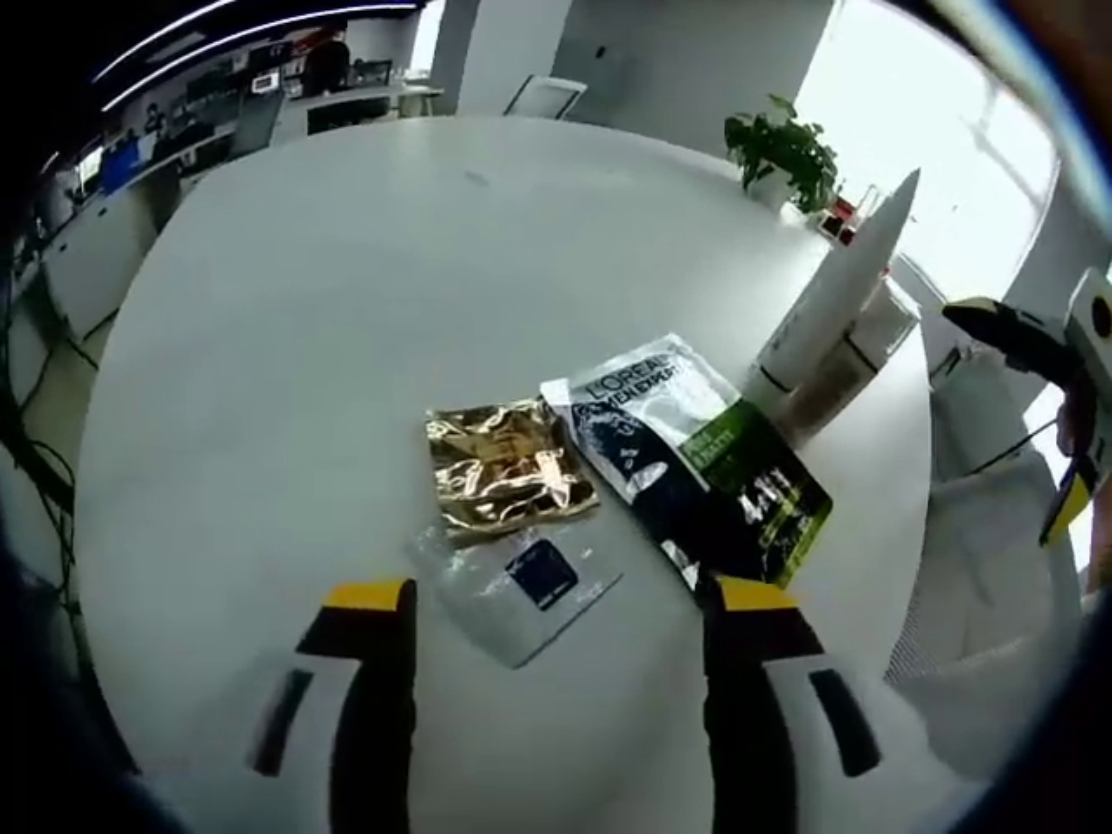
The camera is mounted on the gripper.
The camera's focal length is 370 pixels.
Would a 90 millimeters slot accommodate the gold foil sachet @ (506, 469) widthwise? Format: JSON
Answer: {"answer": true}
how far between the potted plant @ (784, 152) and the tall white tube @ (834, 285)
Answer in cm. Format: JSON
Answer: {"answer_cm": 90.6}
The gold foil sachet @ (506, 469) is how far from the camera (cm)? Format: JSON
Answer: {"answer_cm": 15.1}
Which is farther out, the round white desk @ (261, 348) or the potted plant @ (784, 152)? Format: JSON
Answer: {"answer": "potted plant"}
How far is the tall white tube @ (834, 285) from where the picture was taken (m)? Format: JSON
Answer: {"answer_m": 0.136}
